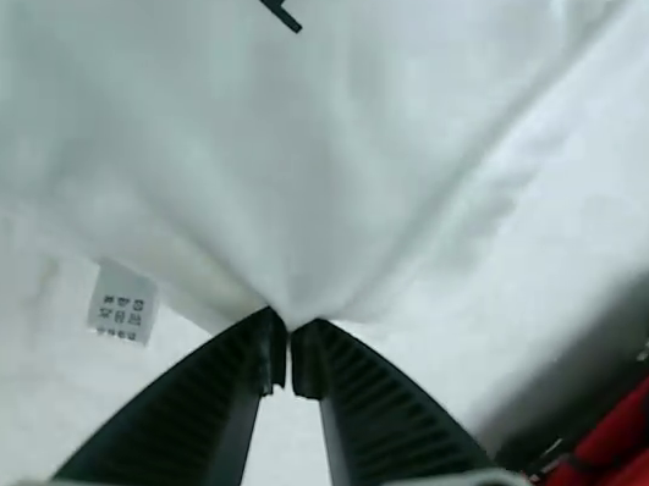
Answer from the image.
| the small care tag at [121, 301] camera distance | 17.6cm |
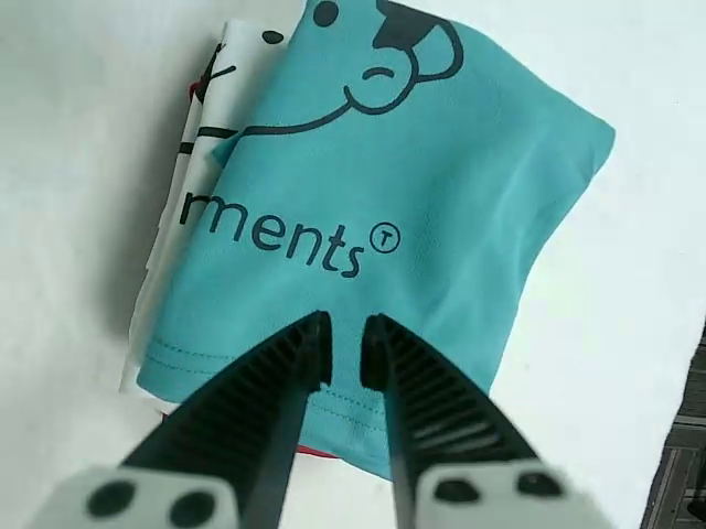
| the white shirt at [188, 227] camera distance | 18.7cm |
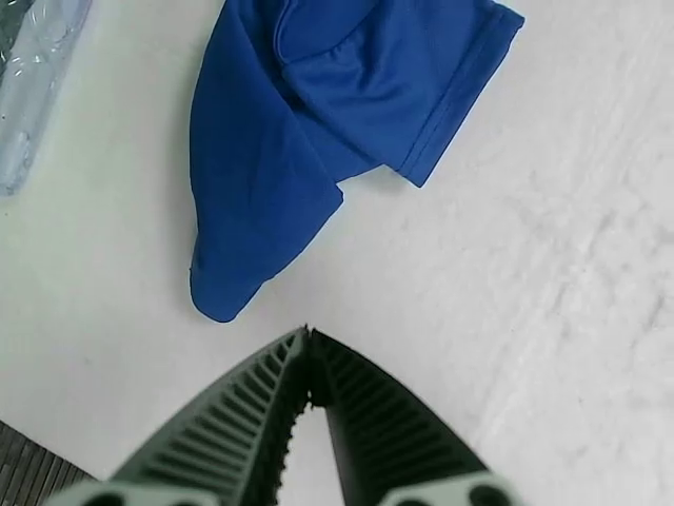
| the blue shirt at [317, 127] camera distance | 25.5cm |
